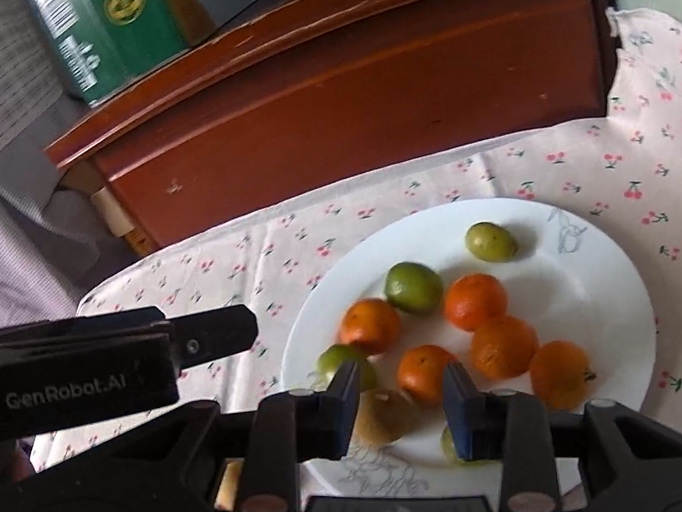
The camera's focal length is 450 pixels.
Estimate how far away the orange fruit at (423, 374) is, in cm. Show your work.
True span ≈ 2.9 cm
Edges: (413, 400), (435, 345)
Apparent span = sqrt((435 - 413)^2 + (400 - 345)^2) = 59 px
Distance from the camera = focal length * true span / apparent span = 450 * 2.9 / 59 = 22.1 cm
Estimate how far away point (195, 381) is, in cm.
29.2
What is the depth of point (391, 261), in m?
0.296
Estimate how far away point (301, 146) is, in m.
0.349
